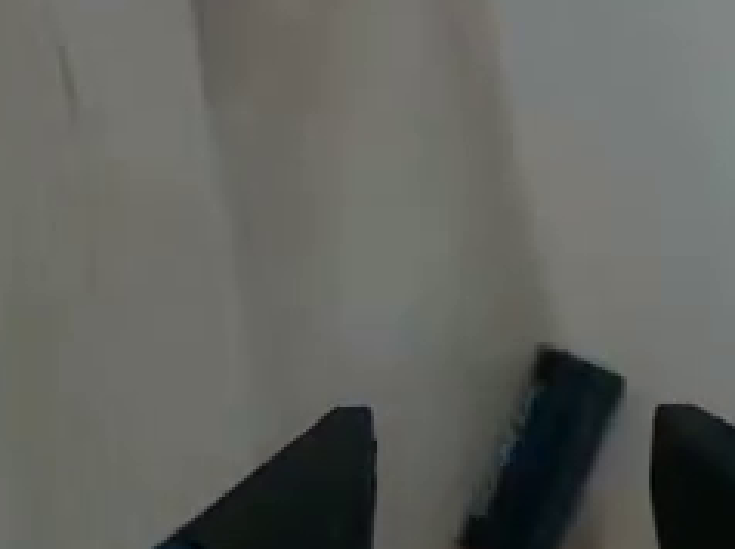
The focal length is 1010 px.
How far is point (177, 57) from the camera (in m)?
0.177
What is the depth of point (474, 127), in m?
0.164
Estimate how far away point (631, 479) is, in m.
0.149
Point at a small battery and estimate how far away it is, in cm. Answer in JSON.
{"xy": [520, 513], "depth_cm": 14.4}
